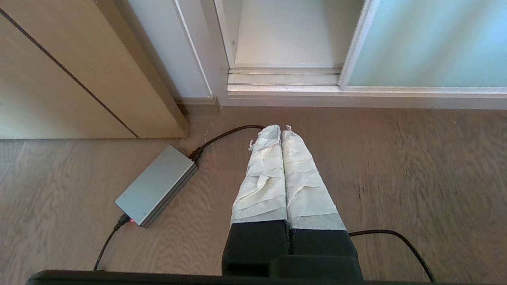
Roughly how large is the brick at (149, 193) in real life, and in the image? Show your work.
True size ≈ 21.4 cm
Endpoints: (128, 217), (184, 155)
Size in the image = √((184 - 128)² + (217 - 155)²) = 84 px
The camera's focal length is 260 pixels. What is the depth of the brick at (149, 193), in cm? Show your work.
Depth = focal length × true size / size in the image = 260 × 21.4 / 84 = 66.2 cm
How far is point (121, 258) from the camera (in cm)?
68.5
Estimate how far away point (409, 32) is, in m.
0.588
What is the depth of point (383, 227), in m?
0.678
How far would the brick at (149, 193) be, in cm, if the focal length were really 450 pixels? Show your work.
Depth = focal length × true size / size in the image = 450 × 21.4 / 84 = 114.6 cm
